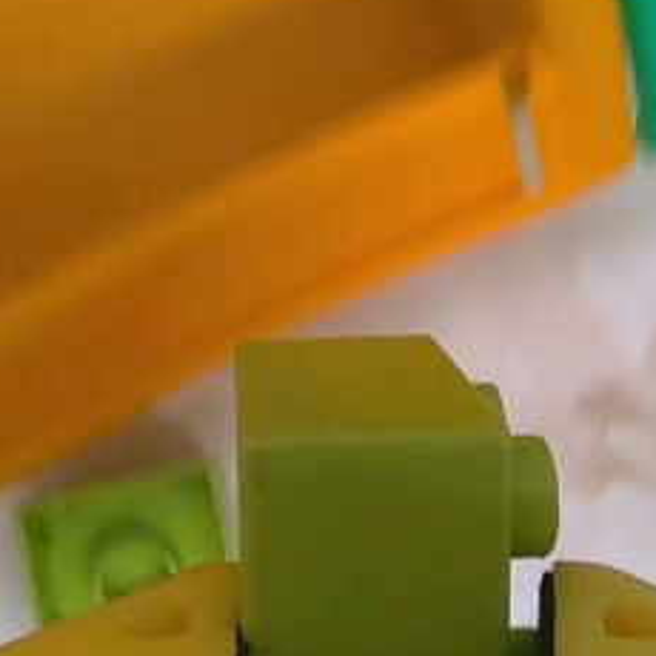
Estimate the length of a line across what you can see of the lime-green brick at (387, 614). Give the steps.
Actual span ~ 1.8 cm
Endpoints: (242, 616), (508, 614)
Span in the image = sqrt((508 - 242)**2 + (616 - 614)**2) = 266 px
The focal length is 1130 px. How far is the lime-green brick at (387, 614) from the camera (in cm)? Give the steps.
Depth = focal length * actual span / span in the image = 1130 * 1.8 / 266 = 7.6 cm
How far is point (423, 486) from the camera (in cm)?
7.7
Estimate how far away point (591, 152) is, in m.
0.16
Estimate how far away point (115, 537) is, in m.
0.18
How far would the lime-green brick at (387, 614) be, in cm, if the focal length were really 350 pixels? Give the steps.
Depth = focal length * actual span / span in the image = 350 * 1.8 / 266 = 2.4 cm
